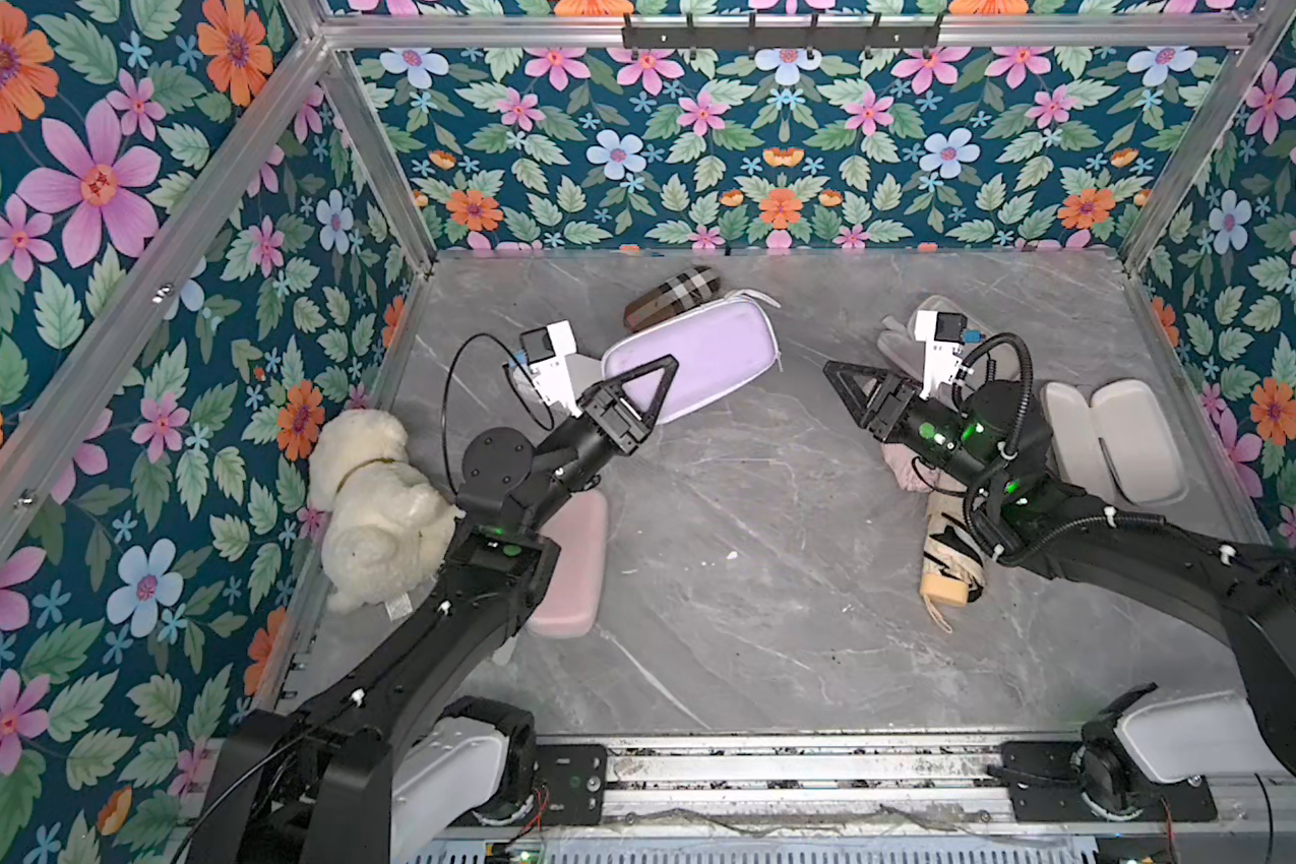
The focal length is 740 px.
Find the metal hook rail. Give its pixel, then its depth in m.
(688, 38), 0.936 m
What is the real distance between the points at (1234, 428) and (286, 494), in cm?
126.1
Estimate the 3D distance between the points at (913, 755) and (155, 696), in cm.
75.6
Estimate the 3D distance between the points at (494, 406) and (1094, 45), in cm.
95.1
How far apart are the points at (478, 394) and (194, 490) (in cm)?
35.4
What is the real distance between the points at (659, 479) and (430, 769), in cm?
46.2
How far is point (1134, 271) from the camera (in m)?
1.270
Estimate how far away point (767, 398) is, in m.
1.059
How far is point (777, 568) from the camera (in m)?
0.899
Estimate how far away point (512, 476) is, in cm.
59.0
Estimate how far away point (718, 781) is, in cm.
76.6
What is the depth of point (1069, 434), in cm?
100.5
